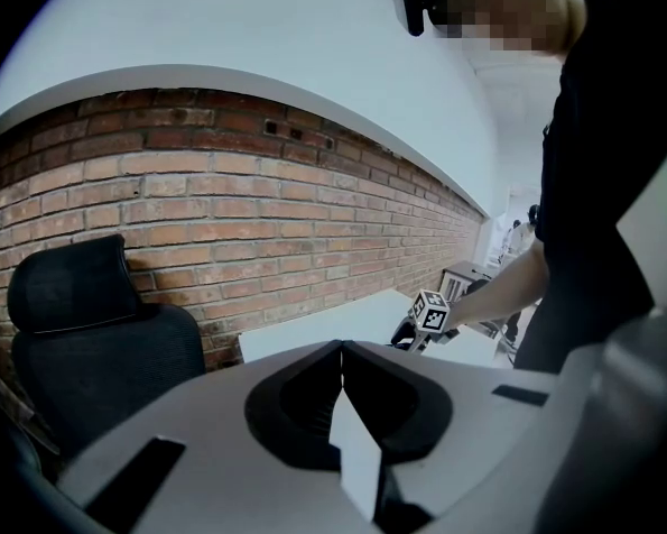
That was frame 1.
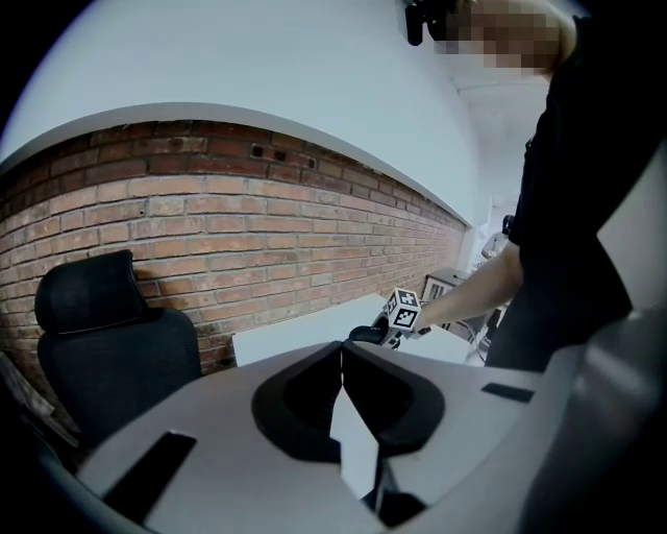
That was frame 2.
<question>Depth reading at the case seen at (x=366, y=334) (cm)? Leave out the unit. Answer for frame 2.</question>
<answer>43.8</answer>
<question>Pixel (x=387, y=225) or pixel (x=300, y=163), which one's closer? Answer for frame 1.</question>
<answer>pixel (x=300, y=163)</answer>
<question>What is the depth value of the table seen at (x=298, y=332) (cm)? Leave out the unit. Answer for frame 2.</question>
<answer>58.9</answer>
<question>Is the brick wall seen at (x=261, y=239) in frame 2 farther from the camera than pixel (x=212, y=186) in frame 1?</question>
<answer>Yes.</answer>
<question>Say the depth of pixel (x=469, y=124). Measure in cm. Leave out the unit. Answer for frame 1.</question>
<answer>80.8</answer>
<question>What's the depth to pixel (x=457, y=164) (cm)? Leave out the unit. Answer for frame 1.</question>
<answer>79.6</answer>
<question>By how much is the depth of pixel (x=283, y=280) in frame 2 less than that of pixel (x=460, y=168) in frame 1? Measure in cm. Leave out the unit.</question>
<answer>23.2</answer>
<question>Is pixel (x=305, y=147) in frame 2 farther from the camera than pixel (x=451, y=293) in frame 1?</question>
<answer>No.</answer>
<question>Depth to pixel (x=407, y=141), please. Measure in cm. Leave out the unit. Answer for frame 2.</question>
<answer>58.7</answer>
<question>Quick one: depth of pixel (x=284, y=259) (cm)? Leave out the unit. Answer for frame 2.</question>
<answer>57.1</answer>
